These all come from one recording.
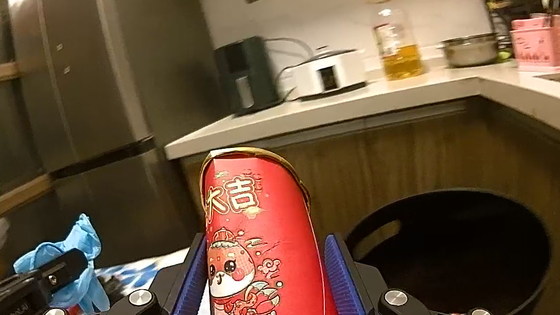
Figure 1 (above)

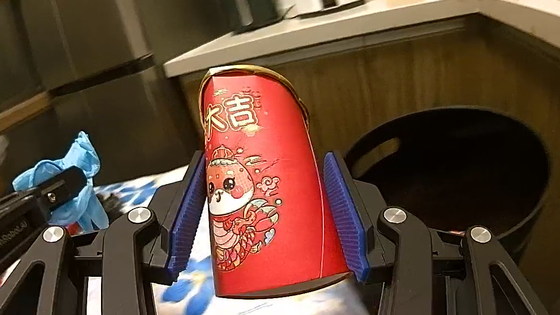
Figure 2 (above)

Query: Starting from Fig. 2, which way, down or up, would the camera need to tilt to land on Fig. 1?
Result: up
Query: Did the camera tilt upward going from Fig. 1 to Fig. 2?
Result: no
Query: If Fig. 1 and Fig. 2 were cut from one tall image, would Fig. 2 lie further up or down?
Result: down
